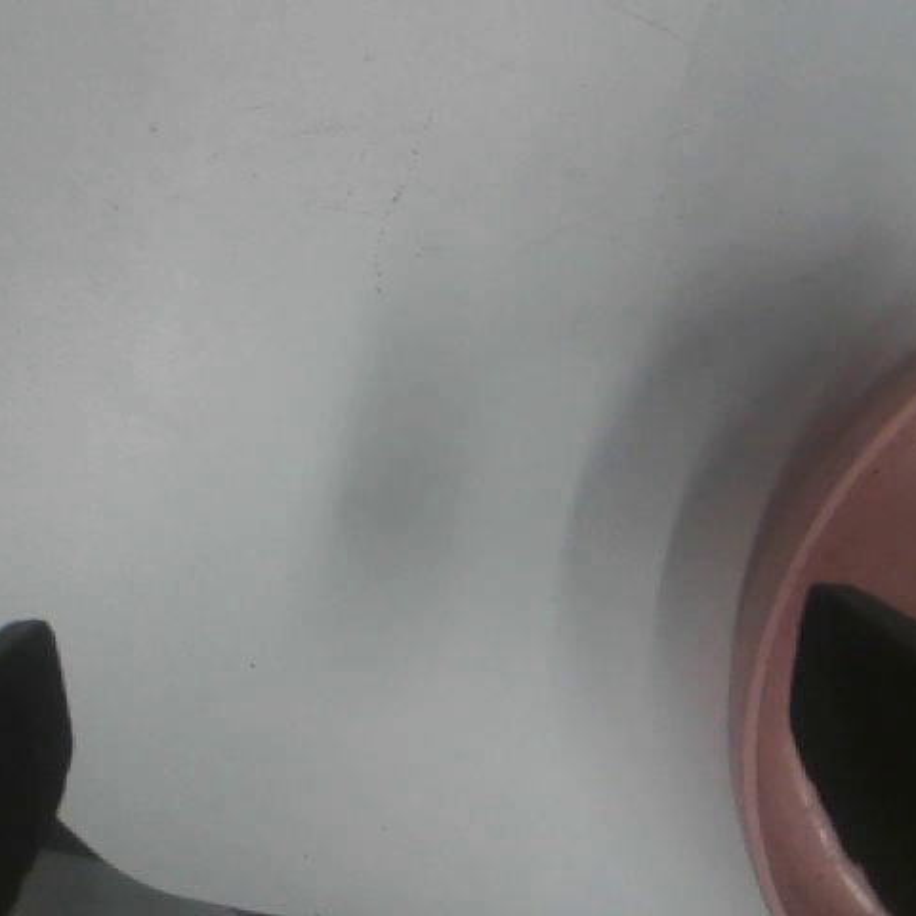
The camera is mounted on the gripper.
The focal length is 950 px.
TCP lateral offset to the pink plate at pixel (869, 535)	Right by 11.6 centimetres.
